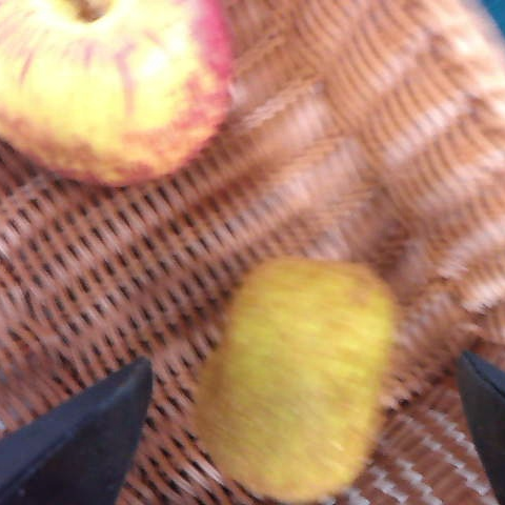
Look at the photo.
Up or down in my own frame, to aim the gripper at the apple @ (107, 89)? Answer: up
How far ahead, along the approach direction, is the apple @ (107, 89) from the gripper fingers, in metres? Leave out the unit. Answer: 0.013
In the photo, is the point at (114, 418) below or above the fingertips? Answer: below
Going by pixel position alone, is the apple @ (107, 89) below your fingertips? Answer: no
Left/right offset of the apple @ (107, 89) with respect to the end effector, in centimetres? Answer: left 4.7
